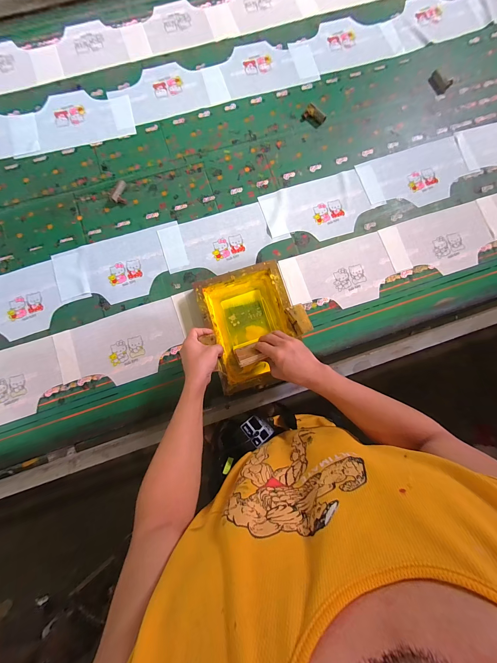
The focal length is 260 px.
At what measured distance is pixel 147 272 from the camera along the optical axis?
0.65 m

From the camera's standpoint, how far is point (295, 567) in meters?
0.22

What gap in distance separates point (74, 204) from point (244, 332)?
1.827 ft

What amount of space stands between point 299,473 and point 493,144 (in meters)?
0.99

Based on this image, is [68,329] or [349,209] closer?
[68,329]

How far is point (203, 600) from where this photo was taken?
0.693 ft

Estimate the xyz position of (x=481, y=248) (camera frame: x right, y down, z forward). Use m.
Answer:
(0.596, -0.212, 0.662)

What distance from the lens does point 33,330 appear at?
0.62m

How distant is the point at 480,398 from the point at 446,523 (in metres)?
1.68

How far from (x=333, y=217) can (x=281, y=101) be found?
38.0 cm

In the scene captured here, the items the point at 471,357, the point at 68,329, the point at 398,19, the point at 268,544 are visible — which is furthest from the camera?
the point at 471,357

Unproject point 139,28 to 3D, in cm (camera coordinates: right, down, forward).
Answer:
(-32.2, -89.6, 76.4)

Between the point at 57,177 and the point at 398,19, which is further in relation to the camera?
the point at 398,19

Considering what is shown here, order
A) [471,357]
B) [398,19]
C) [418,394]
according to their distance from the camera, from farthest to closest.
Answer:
1. [418,394]
2. [471,357]
3. [398,19]

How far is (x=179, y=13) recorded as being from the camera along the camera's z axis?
2.534ft

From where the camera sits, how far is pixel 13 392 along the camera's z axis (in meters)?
0.59

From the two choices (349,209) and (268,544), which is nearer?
(268,544)

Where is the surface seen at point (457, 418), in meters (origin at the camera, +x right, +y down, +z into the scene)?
(1.198, 0.499, 1.480)

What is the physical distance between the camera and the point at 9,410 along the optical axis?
577 mm

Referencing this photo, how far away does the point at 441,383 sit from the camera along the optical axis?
4.990 ft

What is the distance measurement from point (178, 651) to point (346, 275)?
66.7 centimetres

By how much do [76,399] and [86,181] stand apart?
1.842 feet

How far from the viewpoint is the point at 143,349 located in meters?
0.61
